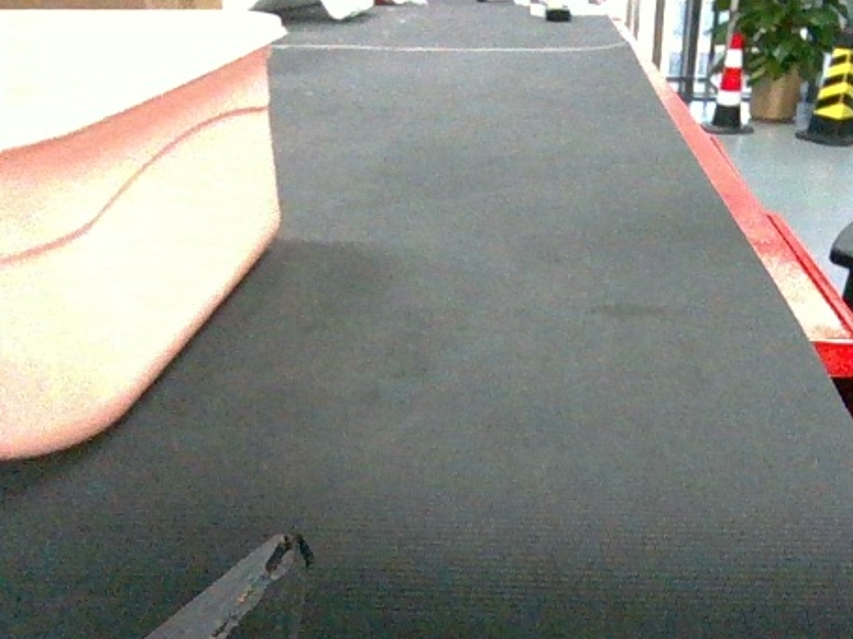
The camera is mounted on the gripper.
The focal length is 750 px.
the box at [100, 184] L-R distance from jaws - 17.8 centimeters left
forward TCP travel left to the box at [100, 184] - 20.6 centimeters
